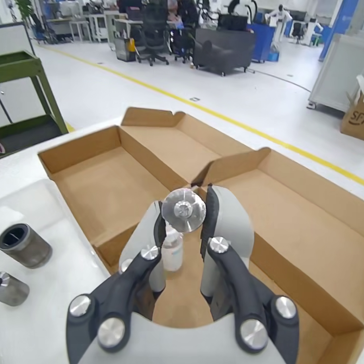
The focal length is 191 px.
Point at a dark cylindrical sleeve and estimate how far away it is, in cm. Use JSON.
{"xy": [25, 245], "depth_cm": 28.6}
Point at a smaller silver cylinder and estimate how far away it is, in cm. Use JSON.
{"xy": [6, 288], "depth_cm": 25.9}
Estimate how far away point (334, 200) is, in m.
0.393
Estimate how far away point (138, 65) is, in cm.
335.2
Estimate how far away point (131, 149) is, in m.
0.521
